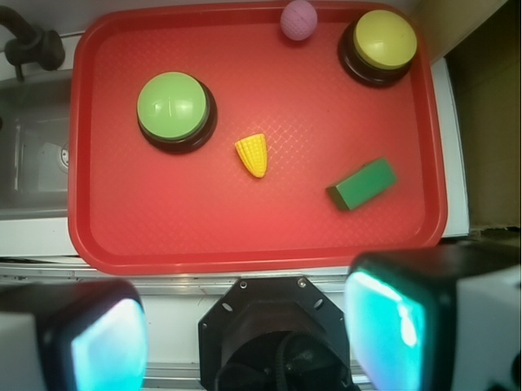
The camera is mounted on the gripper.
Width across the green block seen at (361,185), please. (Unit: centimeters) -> I'd say 3.2 cm.
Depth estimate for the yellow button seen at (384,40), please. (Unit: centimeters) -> Around 27.3 cm.
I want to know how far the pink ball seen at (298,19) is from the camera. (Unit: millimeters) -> 277 mm or so.
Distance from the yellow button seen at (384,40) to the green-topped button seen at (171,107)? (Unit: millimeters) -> approx 235 mm
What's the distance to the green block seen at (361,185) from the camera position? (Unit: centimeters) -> The camera is 26.8 cm from the green block seen at (361,185).
